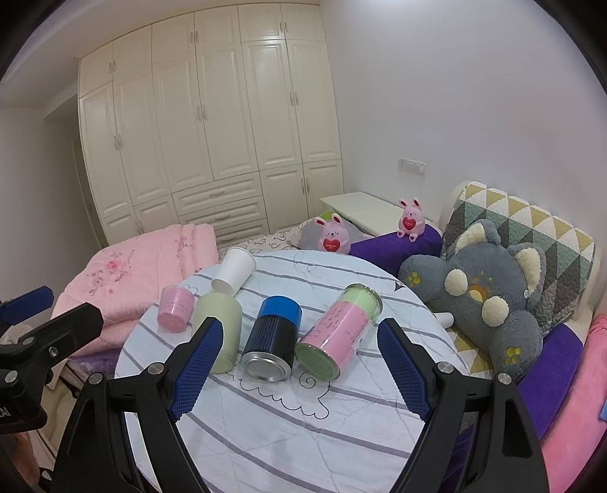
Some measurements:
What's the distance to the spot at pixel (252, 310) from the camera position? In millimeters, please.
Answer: 397
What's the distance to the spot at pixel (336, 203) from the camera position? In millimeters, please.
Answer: 1654
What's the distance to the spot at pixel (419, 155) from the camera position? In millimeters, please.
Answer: 1127
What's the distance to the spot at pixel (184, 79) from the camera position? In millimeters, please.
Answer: 1308
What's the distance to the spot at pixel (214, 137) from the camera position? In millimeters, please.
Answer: 1634
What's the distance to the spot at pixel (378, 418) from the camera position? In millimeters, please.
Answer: 205
